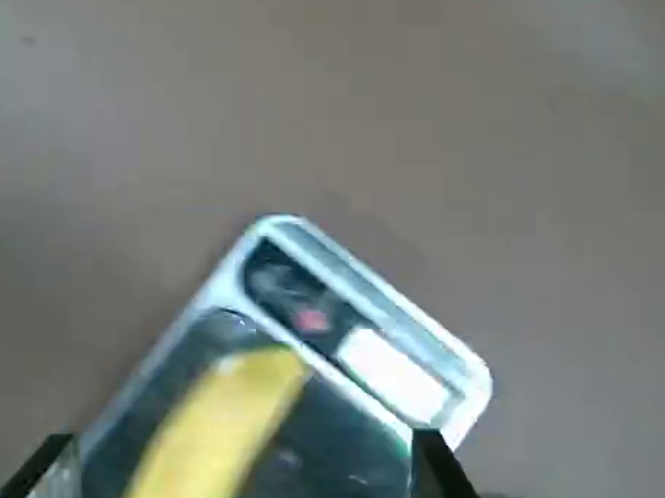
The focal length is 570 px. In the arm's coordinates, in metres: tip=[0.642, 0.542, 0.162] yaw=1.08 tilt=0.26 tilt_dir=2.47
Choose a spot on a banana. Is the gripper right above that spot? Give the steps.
Banana: pixel (194, 468)
Going straight down, the gripper lands at: (253, 380)
Gap right in the image ≈ -0.028 m
Gap up in the image ≈ -0.040 m
Image right, in the arm's axes = (cos(yaw), sin(yaw)) = (cos(1.08), sin(1.08)) = (0.471, 0.882)
Image up, in the arm's axes = (-sin(yaw), cos(yaw)) = (-0.882, 0.471)
Move = gap right × image right + gap up × image up = -0.028 × (0.471, 0.882) + (-0.040) × (-0.882, 0.471) = (0.022, -0.044) m
Target = tip + move = (0.642, 0.542) + (0.022, -0.044) = (0.664, 0.498) m
Length of the move = √(0.022² + (-0.044)²) = 0.049 m
Lined up (within 0.02 m)? 0.049 ≥ 0.02, so no
